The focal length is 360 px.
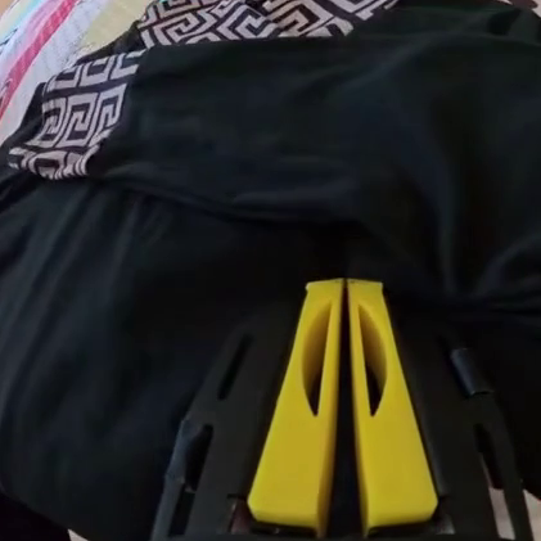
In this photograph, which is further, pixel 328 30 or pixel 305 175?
pixel 328 30

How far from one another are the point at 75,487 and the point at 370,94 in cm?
24.7

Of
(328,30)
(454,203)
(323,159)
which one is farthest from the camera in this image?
(328,30)

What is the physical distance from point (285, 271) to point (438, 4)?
0.678ft

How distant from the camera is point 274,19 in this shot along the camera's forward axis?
0.234m

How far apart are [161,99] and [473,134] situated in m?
0.185

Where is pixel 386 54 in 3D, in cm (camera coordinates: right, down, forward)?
(5.8, -11.9, 17.2)

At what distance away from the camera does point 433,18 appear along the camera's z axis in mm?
181

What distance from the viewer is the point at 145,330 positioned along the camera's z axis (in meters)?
0.166

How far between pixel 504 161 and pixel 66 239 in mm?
242

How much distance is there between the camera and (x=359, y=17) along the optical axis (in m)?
0.205

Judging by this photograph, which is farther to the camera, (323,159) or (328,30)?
(328,30)

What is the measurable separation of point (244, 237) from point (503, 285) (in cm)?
11.2

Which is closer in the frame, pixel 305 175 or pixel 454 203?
pixel 454 203

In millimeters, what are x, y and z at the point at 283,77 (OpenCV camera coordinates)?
(4, -109, 191)

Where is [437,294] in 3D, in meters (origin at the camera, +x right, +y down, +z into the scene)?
(0.062, 0.009, 0.125)

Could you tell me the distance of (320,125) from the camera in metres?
0.171

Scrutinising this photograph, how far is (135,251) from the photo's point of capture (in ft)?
0.617

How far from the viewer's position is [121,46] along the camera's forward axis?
0.279m

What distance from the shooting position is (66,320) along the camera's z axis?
18.6cm

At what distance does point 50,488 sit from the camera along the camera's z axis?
0.160 m

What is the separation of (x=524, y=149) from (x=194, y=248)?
15.5cm

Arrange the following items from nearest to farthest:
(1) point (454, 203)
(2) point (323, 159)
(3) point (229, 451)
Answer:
(3) point (229, 451) → (1) point (454, 203) → (2) point (323, 159)
